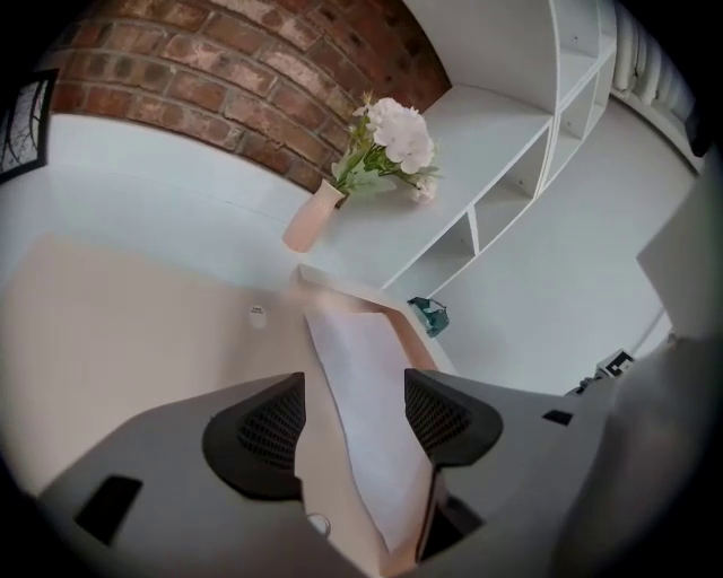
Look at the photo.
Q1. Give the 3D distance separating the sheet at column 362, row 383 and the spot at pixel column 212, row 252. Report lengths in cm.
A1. 24.4cm.

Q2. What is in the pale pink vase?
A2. White flowers with green leaves

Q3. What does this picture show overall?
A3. A two-fingered gripper points toward a pale surface with a white sheet, near a pink vase of flowers, white shelving and a brick wall.

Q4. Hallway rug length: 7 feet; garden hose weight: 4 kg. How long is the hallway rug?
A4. The hallway rug is 7 feet long.

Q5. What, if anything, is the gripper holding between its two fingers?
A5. Nothing; its fingers are apart

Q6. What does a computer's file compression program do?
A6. It makes files take up less storage space.

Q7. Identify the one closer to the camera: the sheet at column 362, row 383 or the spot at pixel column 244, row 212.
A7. The sheet at column 362, row 383.

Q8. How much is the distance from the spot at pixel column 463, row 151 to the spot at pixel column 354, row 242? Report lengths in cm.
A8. 25.6cm.

